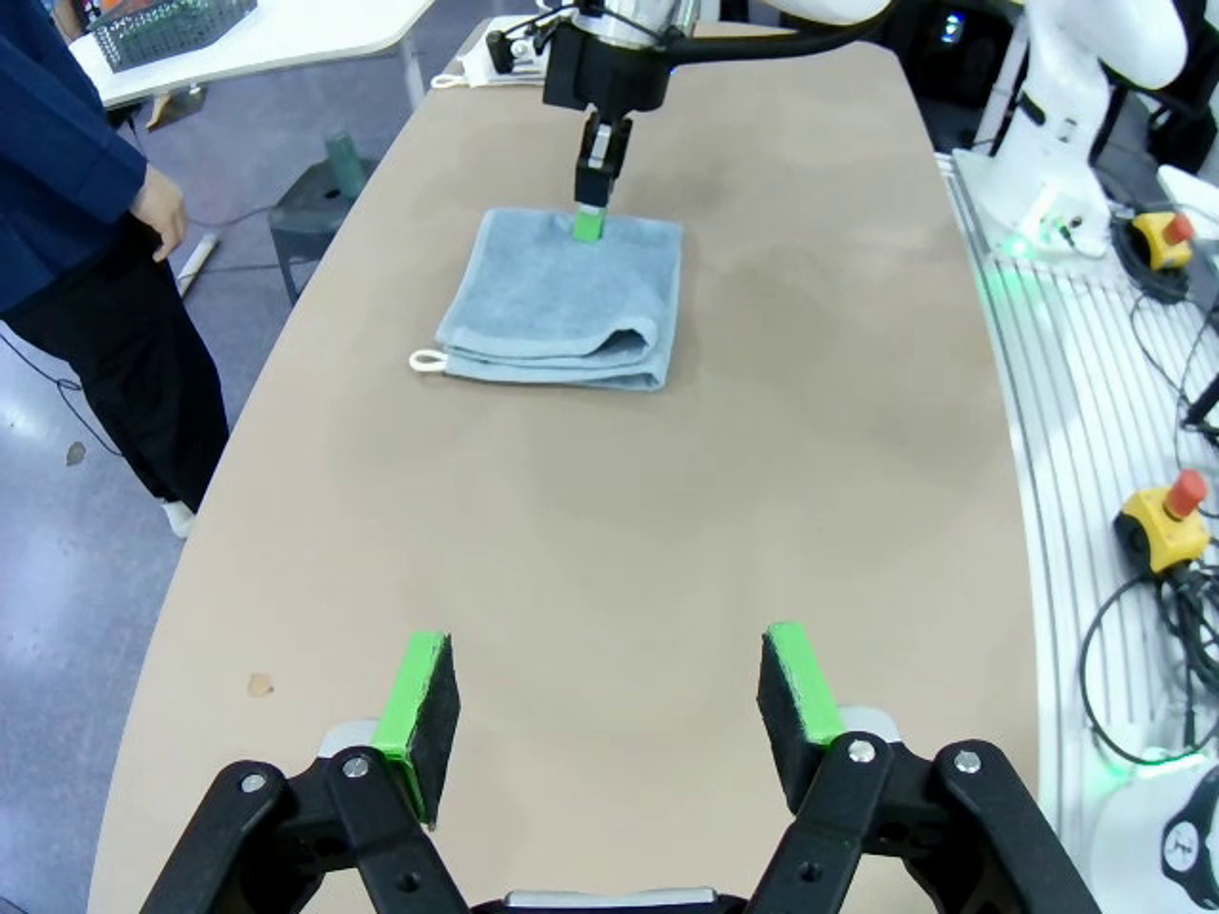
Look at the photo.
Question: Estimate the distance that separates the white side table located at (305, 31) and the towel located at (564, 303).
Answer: 85.7 centimeters

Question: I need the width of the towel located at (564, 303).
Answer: 18.1 centimeters

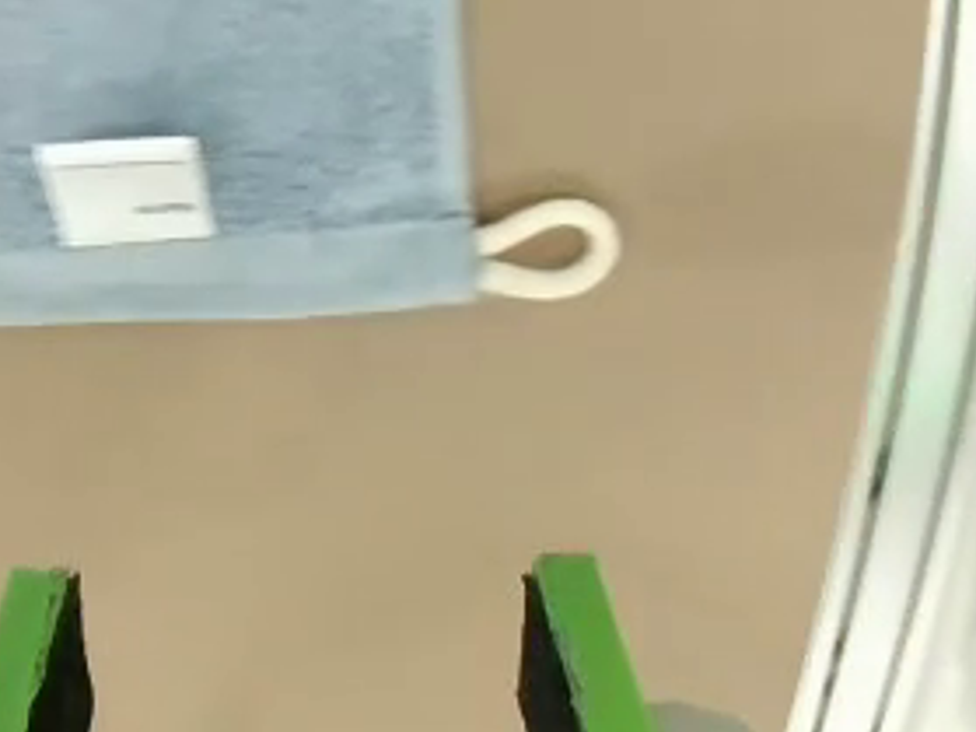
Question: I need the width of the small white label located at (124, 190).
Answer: 2.2 centimeters

